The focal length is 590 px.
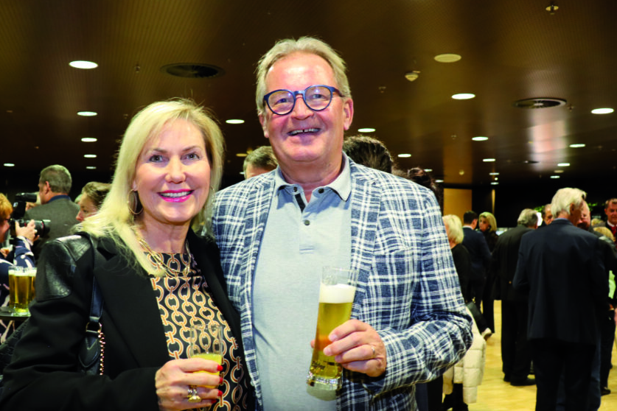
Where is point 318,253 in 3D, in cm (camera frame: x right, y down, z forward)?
(3, 13, 160)

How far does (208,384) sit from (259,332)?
0.40 meters

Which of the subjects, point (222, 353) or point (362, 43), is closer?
point (222, 353)

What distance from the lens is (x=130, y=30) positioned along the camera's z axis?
5028 mm

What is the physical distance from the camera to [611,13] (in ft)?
15.4

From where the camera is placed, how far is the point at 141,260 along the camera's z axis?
1433mm

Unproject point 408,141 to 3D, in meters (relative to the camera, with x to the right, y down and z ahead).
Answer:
(1.89, -1.21, 11.31)

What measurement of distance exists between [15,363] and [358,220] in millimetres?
909

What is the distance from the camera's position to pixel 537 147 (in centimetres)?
1234

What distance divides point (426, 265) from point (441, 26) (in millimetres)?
3809

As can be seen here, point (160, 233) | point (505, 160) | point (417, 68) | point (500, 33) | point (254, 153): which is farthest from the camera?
point (505, 160)

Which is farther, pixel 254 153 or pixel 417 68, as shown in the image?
pixel 417 68

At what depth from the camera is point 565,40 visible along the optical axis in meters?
5.38

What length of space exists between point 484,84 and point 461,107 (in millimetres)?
1290

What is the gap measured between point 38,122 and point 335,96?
29.9 feet

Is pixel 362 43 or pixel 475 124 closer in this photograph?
pixel 362 43

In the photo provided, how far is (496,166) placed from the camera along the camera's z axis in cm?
1601

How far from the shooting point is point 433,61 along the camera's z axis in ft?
19.7

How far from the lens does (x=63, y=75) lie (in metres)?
6.58

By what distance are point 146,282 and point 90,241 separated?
0.17 meters

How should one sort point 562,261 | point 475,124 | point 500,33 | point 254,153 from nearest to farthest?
point 254,153
point 562,261
point 500,33
point 475,124

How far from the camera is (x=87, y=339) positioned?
1.32m

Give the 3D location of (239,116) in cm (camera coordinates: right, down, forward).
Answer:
(-106, -136, 904)
